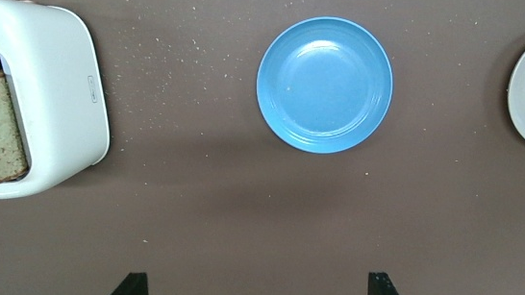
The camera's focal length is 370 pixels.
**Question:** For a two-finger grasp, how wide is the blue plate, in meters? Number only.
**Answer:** 0.199

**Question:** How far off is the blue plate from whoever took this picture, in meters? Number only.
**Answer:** 0.558

